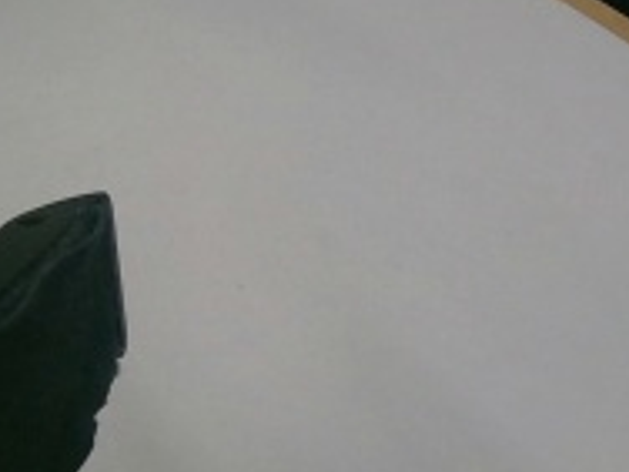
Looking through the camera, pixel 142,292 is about 20.8 centimeters away.
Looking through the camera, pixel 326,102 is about 29.6 centimeters away.
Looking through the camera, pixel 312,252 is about 23.4 centimeters away.
